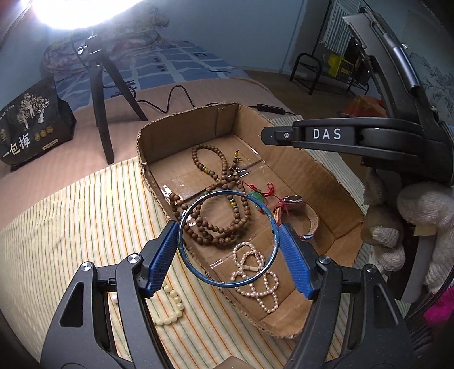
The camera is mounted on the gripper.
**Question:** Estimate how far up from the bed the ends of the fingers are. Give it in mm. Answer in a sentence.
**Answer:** I'd estimate 65 mm.

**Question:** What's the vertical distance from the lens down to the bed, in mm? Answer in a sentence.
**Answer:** It's 187 mm up.

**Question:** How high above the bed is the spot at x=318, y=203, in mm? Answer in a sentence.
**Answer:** It's 22 mm up.

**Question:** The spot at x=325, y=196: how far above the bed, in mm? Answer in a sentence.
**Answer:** It's 37 mm up.

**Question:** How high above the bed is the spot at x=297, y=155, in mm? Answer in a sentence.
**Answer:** It's 52 mm up.

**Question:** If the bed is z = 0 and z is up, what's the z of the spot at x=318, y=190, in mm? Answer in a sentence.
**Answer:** Its height is 35 mm.

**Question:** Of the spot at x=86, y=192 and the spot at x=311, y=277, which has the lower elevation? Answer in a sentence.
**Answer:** The spot at x=86, y=192 is lower.

